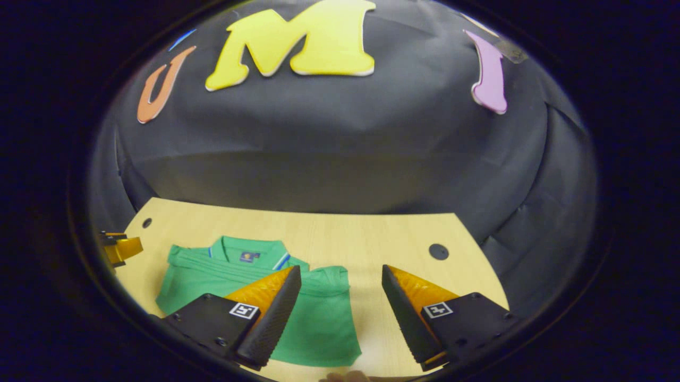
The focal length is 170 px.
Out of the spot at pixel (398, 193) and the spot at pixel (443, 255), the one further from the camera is the spot at pixel (398, 193).
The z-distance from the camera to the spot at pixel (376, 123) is 29 cm.
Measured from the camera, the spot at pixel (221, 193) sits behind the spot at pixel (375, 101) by 12 cm.
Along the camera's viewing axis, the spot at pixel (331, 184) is 38 cm out.
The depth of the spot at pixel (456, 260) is 30 cm.
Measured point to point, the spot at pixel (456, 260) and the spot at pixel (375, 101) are 42 cm apart.
